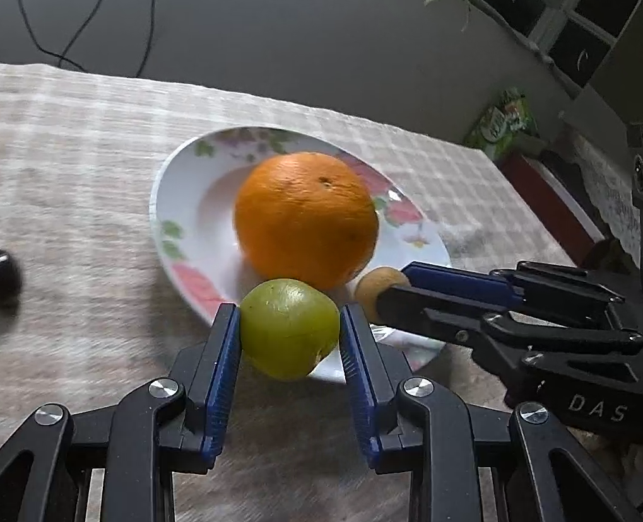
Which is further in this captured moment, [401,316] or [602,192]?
[602,192]

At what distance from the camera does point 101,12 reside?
1.321ft

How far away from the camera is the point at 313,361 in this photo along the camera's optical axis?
11.9 cm

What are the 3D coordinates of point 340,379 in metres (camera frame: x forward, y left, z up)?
(0.151, -0.008, -0.048)

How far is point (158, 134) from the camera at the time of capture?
248mm

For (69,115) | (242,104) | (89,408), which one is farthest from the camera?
(242,104)

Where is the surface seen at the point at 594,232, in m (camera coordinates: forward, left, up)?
(0.806, -0.695, 0.047)

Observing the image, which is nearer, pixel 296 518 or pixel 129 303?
pixel 296 518

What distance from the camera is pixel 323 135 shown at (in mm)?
347

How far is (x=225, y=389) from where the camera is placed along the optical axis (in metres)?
0.092

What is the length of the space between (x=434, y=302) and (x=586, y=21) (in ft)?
7.613

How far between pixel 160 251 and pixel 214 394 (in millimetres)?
87

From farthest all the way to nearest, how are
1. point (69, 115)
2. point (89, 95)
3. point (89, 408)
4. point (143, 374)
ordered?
point (89, 95)
point (69, 115)
point (143, 374)
point (89, 408)

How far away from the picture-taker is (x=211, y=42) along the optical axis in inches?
20.87

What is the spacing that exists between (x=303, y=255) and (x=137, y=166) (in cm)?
13.2

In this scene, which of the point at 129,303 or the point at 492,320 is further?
the point at 129,303

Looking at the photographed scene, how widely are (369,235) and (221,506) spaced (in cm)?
13.8

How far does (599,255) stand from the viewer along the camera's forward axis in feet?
2.502

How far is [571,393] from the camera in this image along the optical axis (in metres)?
0.092

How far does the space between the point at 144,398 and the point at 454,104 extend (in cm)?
93.9

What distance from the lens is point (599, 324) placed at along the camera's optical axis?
0.480 feet

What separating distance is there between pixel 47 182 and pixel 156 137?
0.090 meters

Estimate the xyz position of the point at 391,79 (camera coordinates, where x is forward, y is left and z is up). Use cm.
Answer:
(72.2, -14.9, 36.5)
